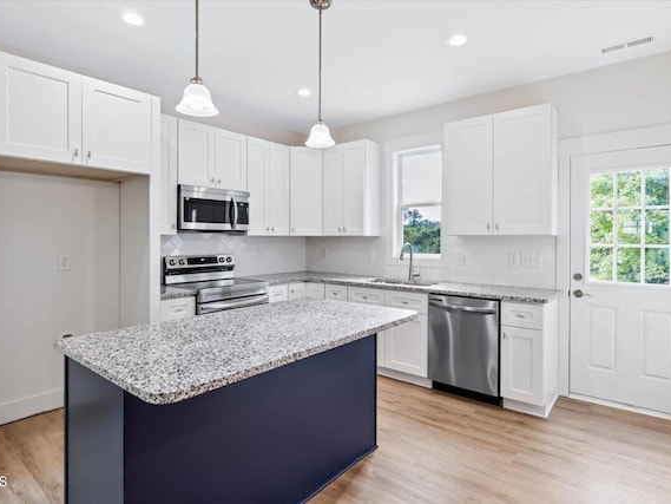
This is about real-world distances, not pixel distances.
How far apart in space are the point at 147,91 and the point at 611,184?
4.05 m

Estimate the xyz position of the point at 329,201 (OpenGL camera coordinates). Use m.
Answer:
(-0.07, 0.58, -4.53)

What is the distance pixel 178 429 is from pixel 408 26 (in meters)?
2.58

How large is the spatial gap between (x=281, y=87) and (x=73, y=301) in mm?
2510

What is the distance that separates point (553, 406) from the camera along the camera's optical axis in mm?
3102

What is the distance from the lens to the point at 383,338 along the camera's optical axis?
3.78 meters

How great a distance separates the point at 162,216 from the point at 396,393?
2.54 metres

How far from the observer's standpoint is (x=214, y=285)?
3.64m

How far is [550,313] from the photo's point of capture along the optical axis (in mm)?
3037

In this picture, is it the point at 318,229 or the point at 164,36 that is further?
the point at 318,229

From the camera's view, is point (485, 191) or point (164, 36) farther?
point (485, 191)

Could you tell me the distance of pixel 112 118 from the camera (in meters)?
2.76

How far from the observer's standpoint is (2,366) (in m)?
2.88

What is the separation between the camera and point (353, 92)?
12.1ft

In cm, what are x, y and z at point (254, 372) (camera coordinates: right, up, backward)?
(-27, -40, -130)

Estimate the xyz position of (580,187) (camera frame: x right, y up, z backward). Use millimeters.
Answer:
(2005, 530, -3168)

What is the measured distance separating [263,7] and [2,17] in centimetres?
162

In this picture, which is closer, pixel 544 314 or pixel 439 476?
pixel 439 476

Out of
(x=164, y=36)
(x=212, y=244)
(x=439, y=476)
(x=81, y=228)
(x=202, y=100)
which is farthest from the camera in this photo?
(x=212, y=244)

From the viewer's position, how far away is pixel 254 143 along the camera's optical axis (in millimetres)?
4094

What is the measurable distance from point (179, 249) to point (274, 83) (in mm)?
1806

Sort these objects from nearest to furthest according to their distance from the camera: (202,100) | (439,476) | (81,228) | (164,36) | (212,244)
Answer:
(202,100)
(439,476)
(164,36)
(81,228)
(212,244)

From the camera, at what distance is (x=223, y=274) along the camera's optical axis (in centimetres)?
416
